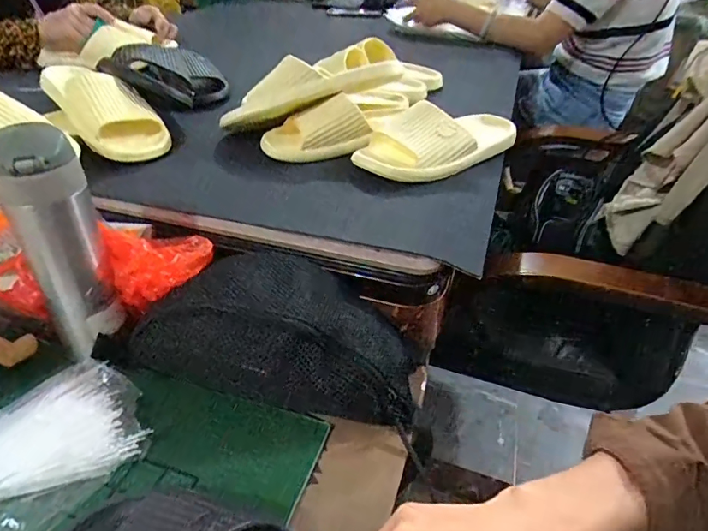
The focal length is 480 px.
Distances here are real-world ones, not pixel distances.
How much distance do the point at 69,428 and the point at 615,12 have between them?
52.25 inches

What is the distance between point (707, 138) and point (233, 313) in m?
0.691

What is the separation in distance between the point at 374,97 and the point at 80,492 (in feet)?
2.122

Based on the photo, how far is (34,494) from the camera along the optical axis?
0.364 meters

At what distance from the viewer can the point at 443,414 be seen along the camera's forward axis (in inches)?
50.84

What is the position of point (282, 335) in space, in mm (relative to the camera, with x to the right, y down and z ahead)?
(-70, 68, 465)

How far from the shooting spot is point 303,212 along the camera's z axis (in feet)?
2.248

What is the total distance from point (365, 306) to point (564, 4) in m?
0.944

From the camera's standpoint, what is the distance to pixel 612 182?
39.38 inches

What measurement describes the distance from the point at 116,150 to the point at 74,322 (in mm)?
264

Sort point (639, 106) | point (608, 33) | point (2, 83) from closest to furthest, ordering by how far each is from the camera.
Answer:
point (2, 83), point (608, 33), point (639, 106)

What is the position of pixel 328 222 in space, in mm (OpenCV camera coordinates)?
(-37, -62, 691)

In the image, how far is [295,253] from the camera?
19.54 inches

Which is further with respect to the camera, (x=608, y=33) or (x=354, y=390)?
(x=608, y=33)

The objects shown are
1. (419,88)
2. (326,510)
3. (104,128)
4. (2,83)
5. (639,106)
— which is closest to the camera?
(326,510)

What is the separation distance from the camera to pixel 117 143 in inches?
24.33

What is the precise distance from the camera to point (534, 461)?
4.012ft

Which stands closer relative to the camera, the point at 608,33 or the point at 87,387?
the point at 87,387

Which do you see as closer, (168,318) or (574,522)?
(574,522)

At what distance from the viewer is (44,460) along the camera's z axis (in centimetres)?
37.9

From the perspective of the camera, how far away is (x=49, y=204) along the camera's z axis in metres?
0.393

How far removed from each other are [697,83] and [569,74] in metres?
0.668

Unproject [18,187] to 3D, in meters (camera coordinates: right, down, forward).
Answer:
(-0.263, -0.061, 0.376)
